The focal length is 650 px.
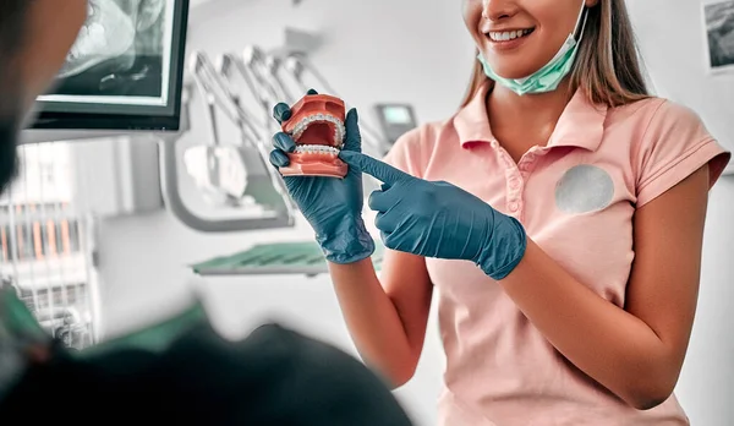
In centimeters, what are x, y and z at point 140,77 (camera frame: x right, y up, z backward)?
(-24, 14, -69)

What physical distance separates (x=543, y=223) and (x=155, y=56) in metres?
0.54

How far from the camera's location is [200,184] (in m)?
1.78

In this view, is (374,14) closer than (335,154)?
No

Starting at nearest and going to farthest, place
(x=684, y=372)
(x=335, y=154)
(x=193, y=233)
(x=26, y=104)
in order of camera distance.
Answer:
(x=26, y=104) → (x=335, y=154) → (x=684, y=372) → (x=193, y=233)

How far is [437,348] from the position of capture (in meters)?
1.54

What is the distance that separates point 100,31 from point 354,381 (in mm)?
527

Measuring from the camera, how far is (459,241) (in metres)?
0.78

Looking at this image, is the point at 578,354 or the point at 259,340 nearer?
the point at 259,340

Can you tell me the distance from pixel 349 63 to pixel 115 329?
4.75ft

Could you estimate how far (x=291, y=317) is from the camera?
248 millimetres

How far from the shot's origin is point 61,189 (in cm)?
161

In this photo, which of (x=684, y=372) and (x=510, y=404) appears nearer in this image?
(x=510, y=404)

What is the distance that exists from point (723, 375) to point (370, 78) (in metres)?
0.98

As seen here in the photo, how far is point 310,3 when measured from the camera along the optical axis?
1.65 metres

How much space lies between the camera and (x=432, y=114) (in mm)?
1517

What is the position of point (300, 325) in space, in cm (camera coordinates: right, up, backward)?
(-2, -4, -24)

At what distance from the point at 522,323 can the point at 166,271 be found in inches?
46.4

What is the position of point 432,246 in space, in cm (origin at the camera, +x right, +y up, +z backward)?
(8, -4, -78)

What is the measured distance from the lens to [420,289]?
1.01 metres

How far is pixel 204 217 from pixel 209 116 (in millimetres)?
286

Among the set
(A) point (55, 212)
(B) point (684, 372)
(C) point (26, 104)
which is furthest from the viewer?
(A) point (55, 212)

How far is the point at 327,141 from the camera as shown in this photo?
0.80 metres
